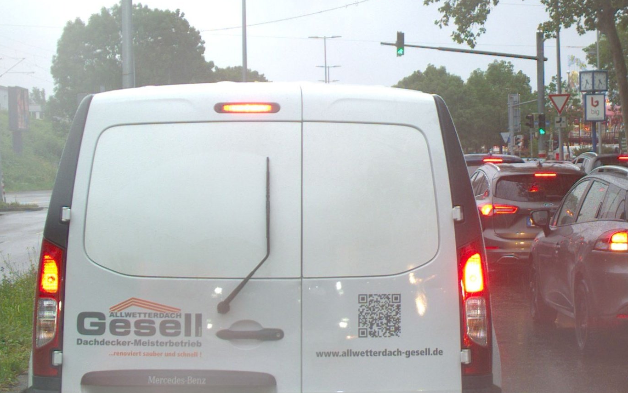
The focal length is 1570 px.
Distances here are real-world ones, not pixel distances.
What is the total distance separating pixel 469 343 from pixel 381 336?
1.02ft

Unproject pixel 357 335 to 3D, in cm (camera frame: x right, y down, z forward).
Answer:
(15, 48, 547)

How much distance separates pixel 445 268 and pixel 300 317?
1.76 feet

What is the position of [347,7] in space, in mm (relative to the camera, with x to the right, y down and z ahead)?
(116, -656, 5478)

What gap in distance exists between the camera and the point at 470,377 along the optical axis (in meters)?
5.51

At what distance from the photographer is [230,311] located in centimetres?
550

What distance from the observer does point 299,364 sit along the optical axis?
215 inches

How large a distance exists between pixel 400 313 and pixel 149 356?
886 mm

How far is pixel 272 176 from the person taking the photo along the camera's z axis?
5521 mm

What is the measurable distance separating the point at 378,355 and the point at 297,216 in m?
0.56

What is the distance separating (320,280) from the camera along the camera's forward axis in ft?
18.0

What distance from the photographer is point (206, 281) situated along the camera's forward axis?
5507 millimetres

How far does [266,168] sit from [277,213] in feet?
0.53

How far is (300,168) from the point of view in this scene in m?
5.51

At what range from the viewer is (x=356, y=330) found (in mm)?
5473

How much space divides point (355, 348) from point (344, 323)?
3.8 inches

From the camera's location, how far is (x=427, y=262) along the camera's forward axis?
5.50 meters

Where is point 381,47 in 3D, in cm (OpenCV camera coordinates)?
(24, -52, 549)
